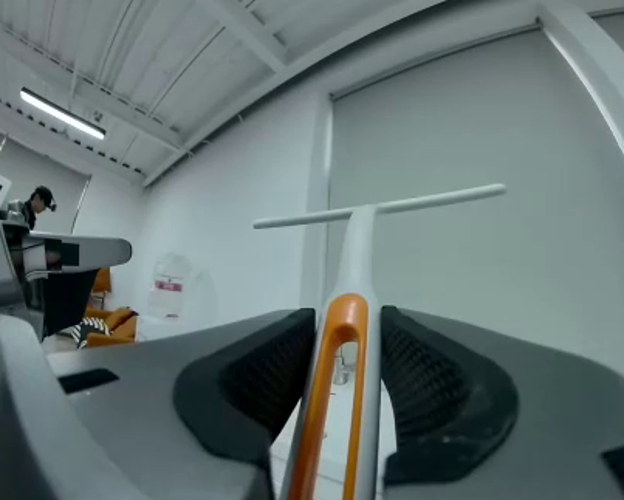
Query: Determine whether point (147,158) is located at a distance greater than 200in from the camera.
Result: no
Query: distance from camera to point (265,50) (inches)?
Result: Somewhere near 49.3in.
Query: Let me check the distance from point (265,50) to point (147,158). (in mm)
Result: Roughly 2939mm in a straight line.
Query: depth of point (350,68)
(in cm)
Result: Its depth is about 126.7cm.
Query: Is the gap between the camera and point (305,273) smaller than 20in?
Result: no
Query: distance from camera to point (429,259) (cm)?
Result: 92.8cm from the camera.
